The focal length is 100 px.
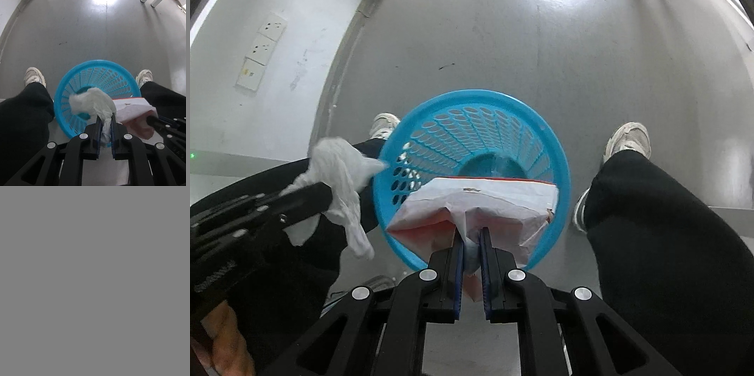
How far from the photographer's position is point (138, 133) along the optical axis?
0.547ft

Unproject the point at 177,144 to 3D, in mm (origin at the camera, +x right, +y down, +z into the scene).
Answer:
(90, 58, 76)

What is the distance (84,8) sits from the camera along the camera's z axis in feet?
1.87

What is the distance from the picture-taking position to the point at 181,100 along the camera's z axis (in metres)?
0.23

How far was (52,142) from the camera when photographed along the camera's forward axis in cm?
7.1

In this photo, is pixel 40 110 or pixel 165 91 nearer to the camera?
pixel 40 110

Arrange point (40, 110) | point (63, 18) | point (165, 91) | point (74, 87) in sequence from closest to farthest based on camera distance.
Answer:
point (40, 110) → point (165, 91) → point (74, 87) → point (63, 18)

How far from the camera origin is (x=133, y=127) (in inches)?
6.46

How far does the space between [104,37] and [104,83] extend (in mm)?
328

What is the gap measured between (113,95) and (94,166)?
0.43 meters

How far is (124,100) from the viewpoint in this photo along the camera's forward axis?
20.4 centimetres

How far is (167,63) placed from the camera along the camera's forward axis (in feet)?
2.17

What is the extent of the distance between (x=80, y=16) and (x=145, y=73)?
562 millimetres

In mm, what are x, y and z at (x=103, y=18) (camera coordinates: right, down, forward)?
(58, -519, 589)

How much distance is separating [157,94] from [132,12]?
76.2 cm

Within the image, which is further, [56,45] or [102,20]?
[102,20]

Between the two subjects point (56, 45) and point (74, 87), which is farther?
point (56, 45)

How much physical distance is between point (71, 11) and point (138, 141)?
798 mm

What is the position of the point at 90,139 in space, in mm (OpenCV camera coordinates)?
(-3, 38, 80)

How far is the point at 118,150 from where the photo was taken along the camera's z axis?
6.6cm

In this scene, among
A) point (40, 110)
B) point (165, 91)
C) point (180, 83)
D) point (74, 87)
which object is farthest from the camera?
point (180, 83)

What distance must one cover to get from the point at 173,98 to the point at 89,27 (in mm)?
599

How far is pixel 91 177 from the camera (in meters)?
0.48
